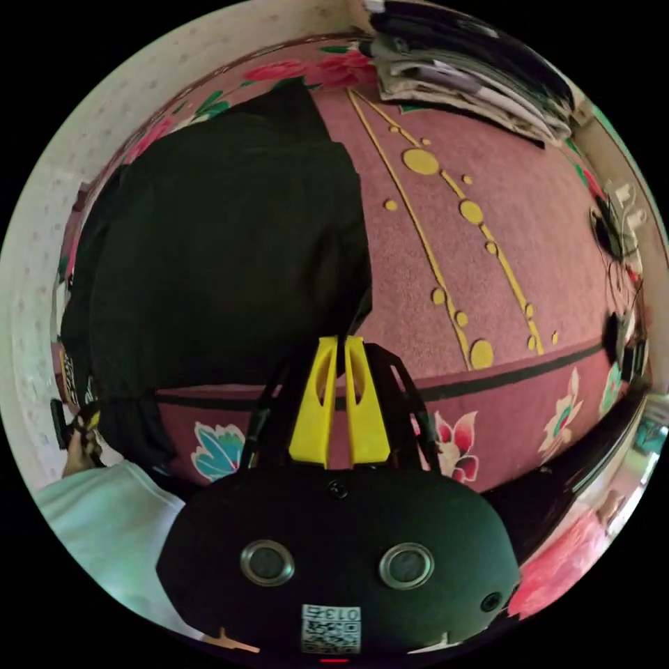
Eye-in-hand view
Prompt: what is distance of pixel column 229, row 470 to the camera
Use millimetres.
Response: In this image, the depth of pixel column 229, row 470 is roughly 282 millimeters.

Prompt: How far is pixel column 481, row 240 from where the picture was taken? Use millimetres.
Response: Pixel column 481, row 240 sits 213 millimeters from the camera.

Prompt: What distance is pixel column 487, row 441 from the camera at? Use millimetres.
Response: The camera sees pixel column 487, row 441 at a depth of 233 millimeters.

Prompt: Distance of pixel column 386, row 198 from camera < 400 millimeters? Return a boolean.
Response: true

